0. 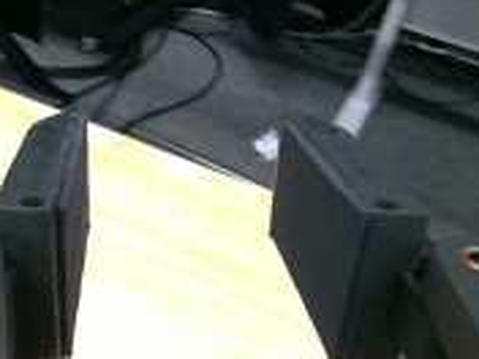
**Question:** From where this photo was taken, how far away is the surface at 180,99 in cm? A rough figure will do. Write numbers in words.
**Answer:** one hundred fifty-seven centimetres

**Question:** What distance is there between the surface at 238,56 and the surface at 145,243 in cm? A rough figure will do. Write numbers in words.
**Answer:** one hundred forty-six centimetres

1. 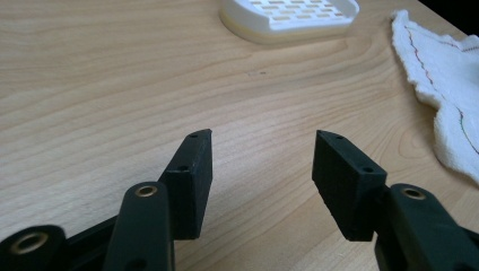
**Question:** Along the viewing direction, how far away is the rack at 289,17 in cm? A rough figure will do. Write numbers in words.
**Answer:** twenty-four centimetres

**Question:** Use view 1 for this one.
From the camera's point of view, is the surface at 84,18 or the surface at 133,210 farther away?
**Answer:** the surface at 84,18

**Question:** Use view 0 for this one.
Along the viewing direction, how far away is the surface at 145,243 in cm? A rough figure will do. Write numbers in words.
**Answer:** thirty-nine centimetres

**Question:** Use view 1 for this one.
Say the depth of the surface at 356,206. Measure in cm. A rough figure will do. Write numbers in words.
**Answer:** seven centimetres

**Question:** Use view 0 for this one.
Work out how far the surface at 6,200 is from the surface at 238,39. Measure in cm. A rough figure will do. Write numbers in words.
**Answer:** one hundred eighty-three centimetres

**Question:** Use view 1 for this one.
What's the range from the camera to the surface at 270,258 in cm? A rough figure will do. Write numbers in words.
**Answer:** twelve centimetres

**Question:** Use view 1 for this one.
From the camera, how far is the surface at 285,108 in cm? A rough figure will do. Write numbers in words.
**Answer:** eighteen centimetres

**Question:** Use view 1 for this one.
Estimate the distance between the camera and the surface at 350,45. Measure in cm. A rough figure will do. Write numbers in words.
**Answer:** twenty-seven centimetres

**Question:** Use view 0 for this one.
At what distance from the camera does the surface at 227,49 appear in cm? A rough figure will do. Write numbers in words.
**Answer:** one hundred eighty centimetres

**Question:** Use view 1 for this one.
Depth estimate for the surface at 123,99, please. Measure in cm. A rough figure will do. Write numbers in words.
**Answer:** fourteen centimetres

